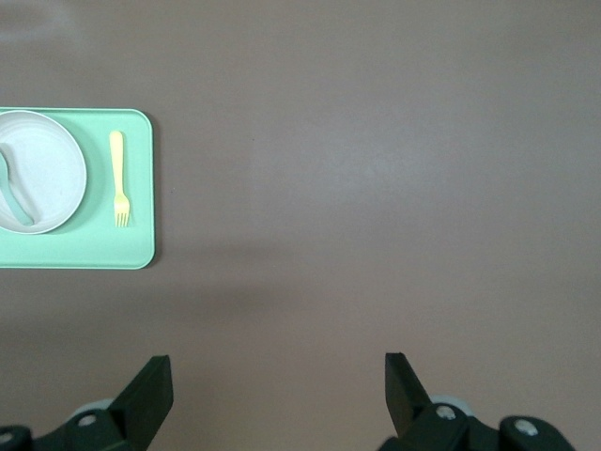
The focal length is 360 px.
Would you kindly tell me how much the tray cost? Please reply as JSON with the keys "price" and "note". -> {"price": null, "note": "The price can't be told from the photo."}
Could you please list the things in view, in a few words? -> Green tray, pale plate, yellow fork, teal utensil, black gripper fingers
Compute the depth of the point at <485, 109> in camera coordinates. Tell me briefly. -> The camera is separated from the point at <485, 109> by 60.0 cm.
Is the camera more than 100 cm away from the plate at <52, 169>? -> no
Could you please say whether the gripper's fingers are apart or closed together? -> The gripper's fingers are apart.
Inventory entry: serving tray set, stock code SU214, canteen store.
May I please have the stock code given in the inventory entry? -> The stock code is SU214.
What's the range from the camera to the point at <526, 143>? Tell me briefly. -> The range from the camera to the point at <526, 143> is 60.5 cm.
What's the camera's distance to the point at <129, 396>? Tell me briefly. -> The estimated depth of the point at <129, 396> from the camera is 11.6 cm.
